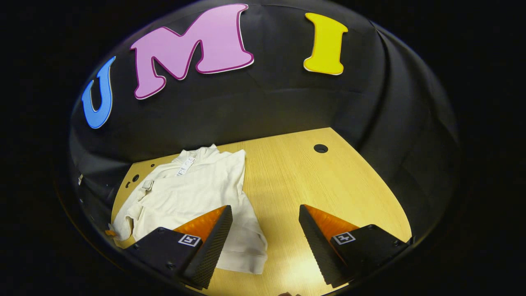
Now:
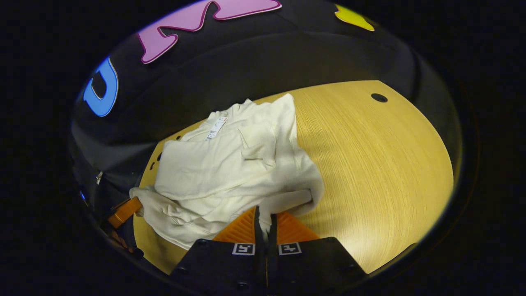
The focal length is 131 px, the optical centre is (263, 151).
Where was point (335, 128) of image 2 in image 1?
[272, 177]
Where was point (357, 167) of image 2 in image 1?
[283, 207]
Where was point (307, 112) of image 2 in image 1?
[255, 162]
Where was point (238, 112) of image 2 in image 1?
[204, 156]
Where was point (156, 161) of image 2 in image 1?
[131, 181]
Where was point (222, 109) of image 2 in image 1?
[192, 149]
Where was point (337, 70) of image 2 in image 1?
[289, 124]
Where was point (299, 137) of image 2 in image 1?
[245, 184]
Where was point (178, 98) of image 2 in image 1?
[158, 134]
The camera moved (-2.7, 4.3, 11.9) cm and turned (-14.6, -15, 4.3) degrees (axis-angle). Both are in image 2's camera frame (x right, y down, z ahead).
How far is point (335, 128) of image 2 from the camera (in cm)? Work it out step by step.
Same point in image 1: (272, 177)
Lens distortion: too large to triangulate
Depth ≈ 25.5 cm
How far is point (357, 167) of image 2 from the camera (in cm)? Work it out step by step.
Same point in image 1: (283, 207)
Lens distortion: too large to triangulate
Depth ≈ 18.8 cm
